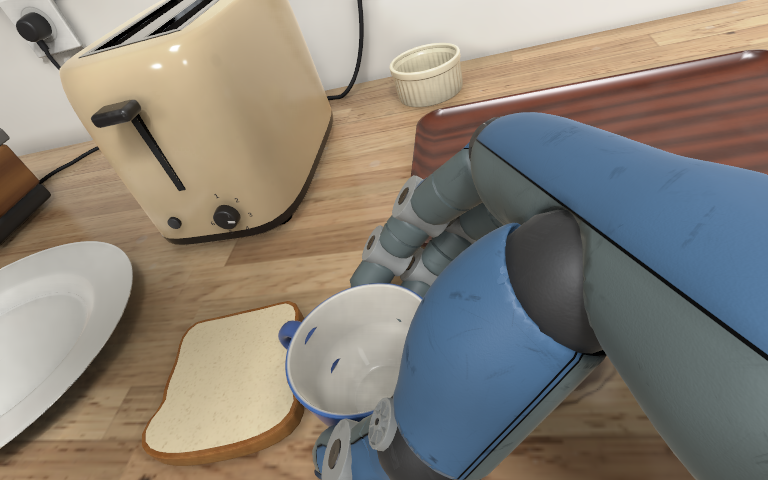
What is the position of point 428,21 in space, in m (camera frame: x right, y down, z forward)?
(0.061, -0.298, 0.620)

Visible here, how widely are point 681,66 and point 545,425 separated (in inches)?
16.24

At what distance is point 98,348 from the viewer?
36.1 cm

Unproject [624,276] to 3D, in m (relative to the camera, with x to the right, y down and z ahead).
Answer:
(0.048, 0.007, 0.090)

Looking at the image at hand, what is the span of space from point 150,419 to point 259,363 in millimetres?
80

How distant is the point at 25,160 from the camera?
83.1 centimetres

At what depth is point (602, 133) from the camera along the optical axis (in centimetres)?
13.0

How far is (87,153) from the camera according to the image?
0.762 meters

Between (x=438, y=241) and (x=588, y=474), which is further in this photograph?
(x=438, y=241)

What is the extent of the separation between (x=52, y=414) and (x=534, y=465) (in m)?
0.358

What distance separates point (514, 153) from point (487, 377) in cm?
7.4

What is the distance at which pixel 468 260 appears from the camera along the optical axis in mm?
125

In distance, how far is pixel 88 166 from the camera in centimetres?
72.7

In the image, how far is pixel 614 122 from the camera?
44.1cm

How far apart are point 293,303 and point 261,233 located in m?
0.131

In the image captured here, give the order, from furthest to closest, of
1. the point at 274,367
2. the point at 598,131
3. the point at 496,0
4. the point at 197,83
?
the point at 496,0 > the point at 197,83 > the point at 274,367 > the point at 598,131

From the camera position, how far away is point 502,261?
0.117 m

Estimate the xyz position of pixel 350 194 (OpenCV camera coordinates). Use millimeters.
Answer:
(-35, -47, 474)

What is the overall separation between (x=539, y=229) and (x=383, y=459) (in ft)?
0.294

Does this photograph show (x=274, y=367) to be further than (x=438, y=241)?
Yes

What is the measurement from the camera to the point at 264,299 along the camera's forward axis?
1.279ft

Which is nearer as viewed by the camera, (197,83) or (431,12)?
(197,83)

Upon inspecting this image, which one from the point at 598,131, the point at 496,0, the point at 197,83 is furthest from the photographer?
the point at 496,0
